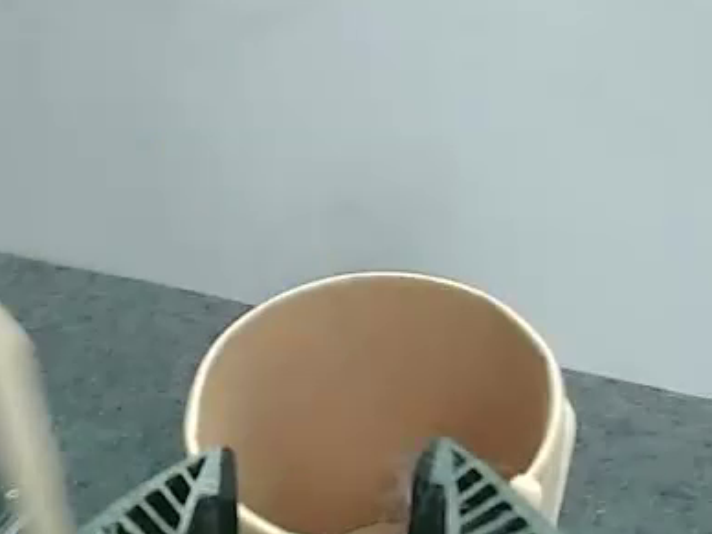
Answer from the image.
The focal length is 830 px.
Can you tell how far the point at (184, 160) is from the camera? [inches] roughly 18.4 inches
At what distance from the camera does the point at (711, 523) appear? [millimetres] roughly 343 millimetres
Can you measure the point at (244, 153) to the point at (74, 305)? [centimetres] roughly 16.5 centimetres
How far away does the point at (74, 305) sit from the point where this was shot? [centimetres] roughly 51.9 centimetres
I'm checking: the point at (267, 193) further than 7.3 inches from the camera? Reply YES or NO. YES
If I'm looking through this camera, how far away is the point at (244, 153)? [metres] roughly 0.446 metres
